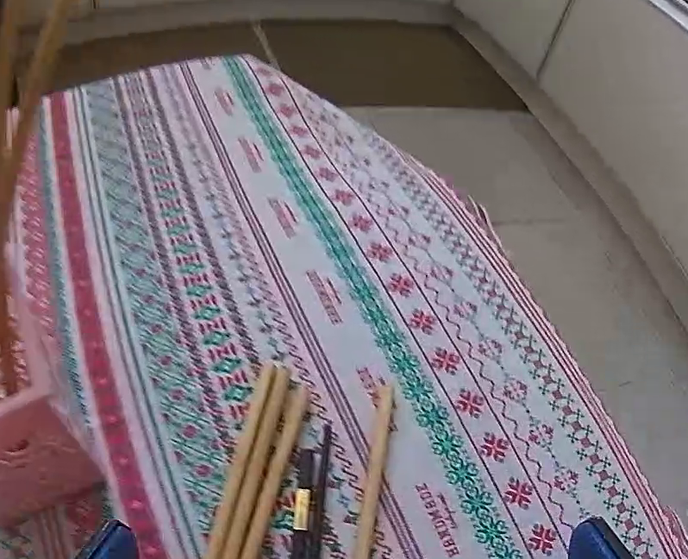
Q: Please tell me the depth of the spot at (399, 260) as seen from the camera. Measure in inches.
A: around 13.8 in
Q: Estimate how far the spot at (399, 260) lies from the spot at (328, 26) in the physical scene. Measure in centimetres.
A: around 100.0 cm
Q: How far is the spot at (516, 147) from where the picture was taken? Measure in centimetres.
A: around 95.3 cm
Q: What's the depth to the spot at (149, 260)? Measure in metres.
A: around 0.324 m
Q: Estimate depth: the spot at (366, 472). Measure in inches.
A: around 9.9 in
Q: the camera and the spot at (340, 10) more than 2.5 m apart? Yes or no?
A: no
